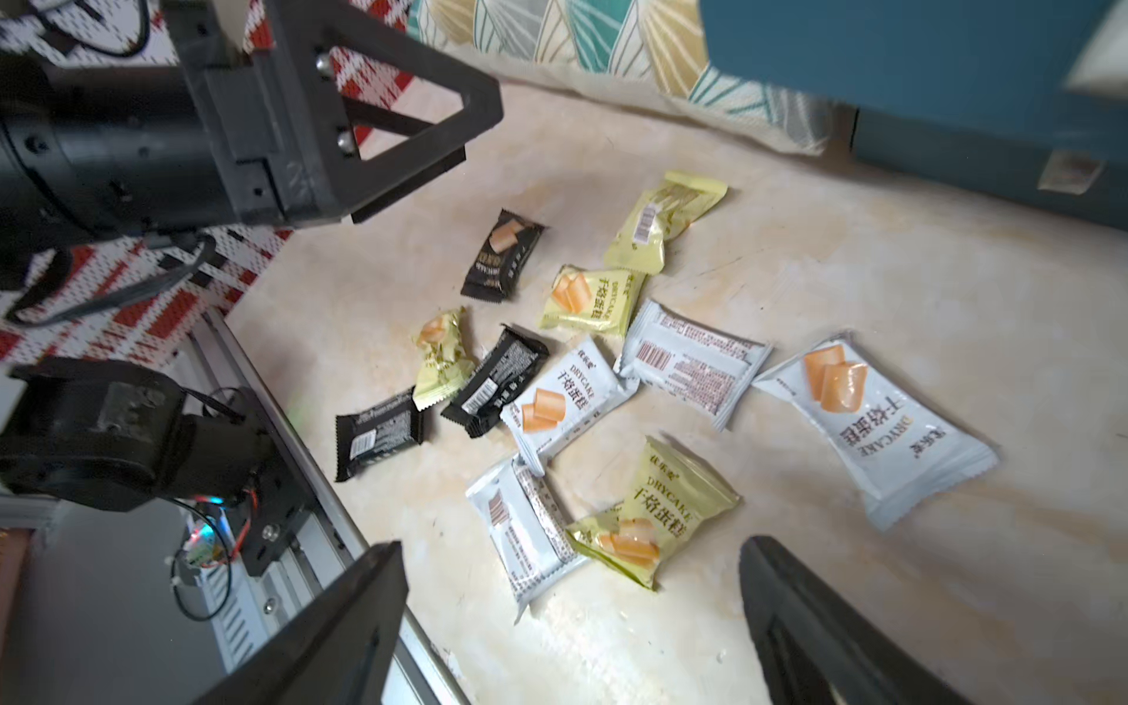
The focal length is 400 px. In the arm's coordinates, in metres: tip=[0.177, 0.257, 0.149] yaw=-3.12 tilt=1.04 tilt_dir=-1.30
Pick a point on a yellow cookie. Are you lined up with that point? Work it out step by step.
Yellow cookie: at (664, 507)
Going straight down, the gripper lands at: (673, 583)
Offset right in the picture: about 0.005 m, after correcting for the viewing angle (in raw pixels, the point is left of the landing spot)
Offset up in the picture: about 0.031 m
Picture right, in the arm's axes = (cos(yaw), sin(yaw)) = (cos(-3.12), sin(-3.12)) = (-1.000, -0.022)
Picture up, in the arm's axes = (-sin(yaw), cos(yaw)) = (0.022, -1.000)
Move = offset right * picture right + offset up * picture up = 0.005 * (-1.000, -0.022) + 0.031 * (0.022, -1.000) = (-0.004, -0.031) m
Target = tip + move = (0.177, 0.257) + (-0.004, -0.031) = (0.173, 0.226) m
Length of the move = sqrt((-0.004)^2 + (-0.031)^2) = 0.031 m
Lined up (within 0.02 m)? 0.031 >= 0.02, so no
